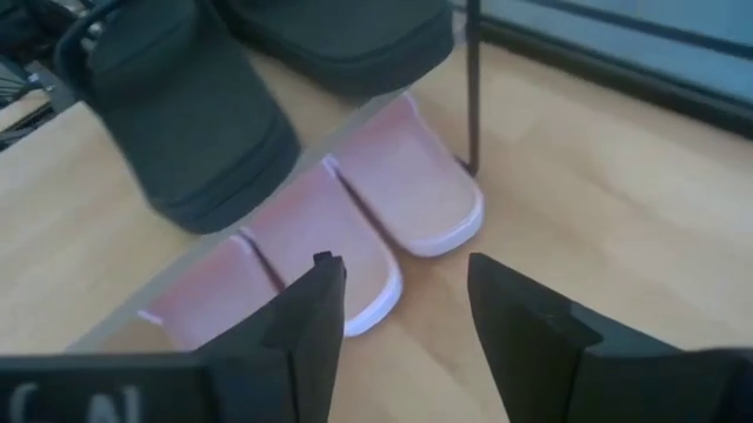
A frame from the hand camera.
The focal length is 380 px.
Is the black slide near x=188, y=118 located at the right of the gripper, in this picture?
no
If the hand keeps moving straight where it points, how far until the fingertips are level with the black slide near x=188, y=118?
approx. 0.085m
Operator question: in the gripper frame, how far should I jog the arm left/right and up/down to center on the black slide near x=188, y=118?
left 0.099m, up 0.034m
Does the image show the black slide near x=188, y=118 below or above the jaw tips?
above
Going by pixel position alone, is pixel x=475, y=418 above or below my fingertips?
below
